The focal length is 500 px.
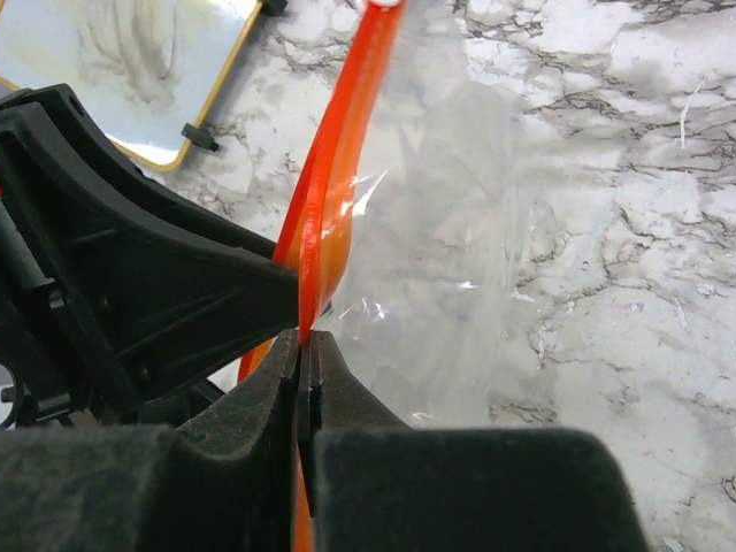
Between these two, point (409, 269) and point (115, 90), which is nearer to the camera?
point (409, 269)

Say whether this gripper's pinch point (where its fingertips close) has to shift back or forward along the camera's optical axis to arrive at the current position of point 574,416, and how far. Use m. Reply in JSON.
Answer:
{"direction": "forward", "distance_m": 0.153}

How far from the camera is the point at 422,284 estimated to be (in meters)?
0.36

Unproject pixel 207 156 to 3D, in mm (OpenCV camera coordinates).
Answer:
(-167, -123, 505)

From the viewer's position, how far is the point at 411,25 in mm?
408

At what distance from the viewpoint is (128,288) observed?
0.15 m

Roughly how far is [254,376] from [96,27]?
1.602 feet

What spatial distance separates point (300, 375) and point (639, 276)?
0.25 meters

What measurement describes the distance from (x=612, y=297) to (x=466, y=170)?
0.423 feet

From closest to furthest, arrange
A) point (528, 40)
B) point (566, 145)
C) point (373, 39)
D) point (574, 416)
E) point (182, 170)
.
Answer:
point (373, 39)
point (574, 416)
point (566, 145)
point (528, 40)
point (182, 170)

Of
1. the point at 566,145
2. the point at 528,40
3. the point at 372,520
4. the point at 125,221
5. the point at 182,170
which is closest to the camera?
the point at 372,520

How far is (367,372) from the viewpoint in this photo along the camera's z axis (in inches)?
14.65

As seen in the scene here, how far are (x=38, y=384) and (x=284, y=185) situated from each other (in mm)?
325

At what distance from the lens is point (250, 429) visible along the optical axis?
76 millimetres

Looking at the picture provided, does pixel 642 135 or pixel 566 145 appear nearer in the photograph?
pixel 642 135

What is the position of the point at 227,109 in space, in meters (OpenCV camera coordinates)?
(-0.145, -0.171, 0.502)

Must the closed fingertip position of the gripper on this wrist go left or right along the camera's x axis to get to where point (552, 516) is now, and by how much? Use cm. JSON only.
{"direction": "right", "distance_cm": 3.0}

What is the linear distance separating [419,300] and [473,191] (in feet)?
0.28

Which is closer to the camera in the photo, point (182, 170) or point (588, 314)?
point (588, 314)

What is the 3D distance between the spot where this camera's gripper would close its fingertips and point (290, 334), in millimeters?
10

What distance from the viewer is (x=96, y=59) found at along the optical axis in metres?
0.46

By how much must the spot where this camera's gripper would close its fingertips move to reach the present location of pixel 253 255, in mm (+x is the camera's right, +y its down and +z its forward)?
(-21, -26, 21)

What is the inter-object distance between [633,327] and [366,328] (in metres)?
0.17

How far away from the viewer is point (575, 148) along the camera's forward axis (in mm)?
329

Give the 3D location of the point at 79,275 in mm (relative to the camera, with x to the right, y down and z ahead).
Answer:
(-85, 0, 140)

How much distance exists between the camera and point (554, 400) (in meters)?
0.31

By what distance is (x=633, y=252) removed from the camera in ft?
0.99
